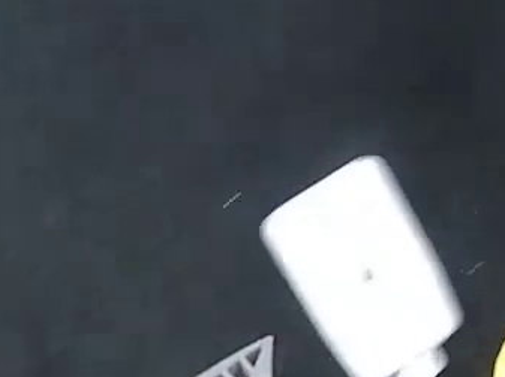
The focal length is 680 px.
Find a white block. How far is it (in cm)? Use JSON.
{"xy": [361, 268], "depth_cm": 18.1}
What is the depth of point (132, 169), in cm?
18.7
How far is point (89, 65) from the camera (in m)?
0.189
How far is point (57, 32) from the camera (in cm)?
19.0
